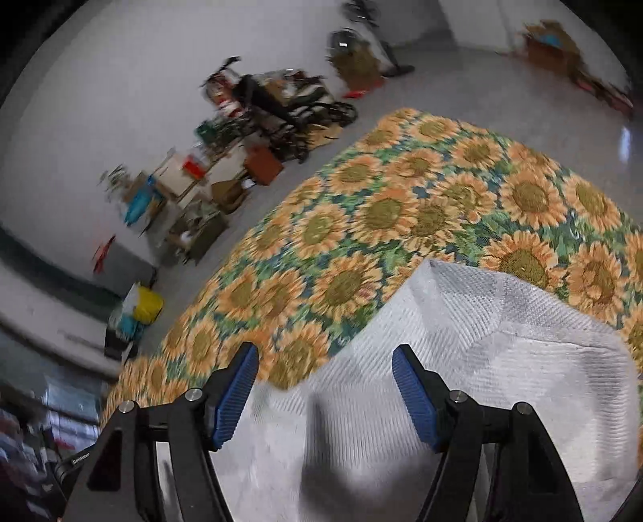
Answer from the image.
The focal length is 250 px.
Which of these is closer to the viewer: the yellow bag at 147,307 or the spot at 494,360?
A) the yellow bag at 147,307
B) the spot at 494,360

B)

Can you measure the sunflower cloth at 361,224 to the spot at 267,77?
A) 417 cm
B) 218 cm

B)

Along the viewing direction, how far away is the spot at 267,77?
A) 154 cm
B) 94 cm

A)

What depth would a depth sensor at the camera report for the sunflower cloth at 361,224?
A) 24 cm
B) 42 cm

A)

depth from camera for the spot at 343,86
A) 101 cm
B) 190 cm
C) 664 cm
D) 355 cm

B)

